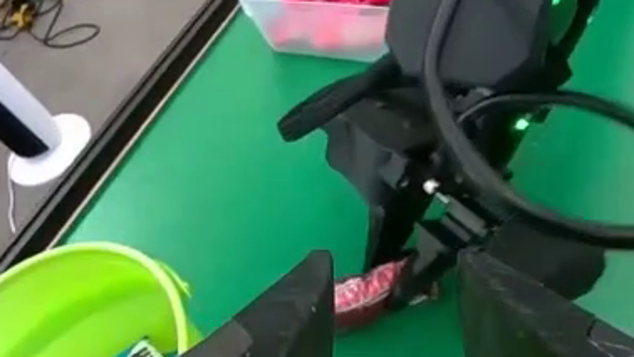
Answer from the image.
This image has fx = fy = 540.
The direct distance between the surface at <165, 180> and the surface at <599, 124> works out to 330 mm.
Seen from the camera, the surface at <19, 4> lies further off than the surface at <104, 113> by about 601 mm.
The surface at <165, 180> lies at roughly 446 mm from the camera.
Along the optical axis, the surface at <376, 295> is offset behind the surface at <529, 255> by 94 mm.
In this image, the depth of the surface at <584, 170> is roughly 348 mm.
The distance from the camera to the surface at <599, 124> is 364 mm.
